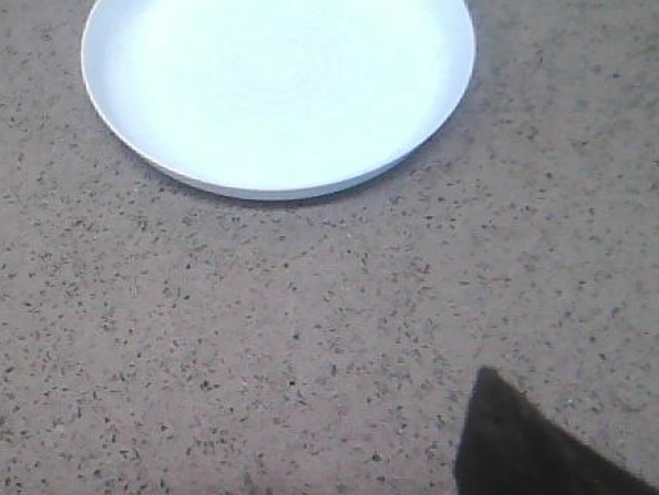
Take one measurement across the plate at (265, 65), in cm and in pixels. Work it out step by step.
Physical span ~ 17.6 cm
Edges: (81, 67), (471, 67)
Span in the image = 471 - 81 = 390 px
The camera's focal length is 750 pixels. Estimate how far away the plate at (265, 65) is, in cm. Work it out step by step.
Distance = focal length * physical span / span in the image = 750 * 17.6 / 390 = 33.8 cm
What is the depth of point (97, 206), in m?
0.332
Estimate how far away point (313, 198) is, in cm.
32.6
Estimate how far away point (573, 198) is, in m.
0.315
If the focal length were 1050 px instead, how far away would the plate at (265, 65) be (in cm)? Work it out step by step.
Distance = focal length * physical span / span in the image = 1050 * 17.6 / 390 = 47.4 cm
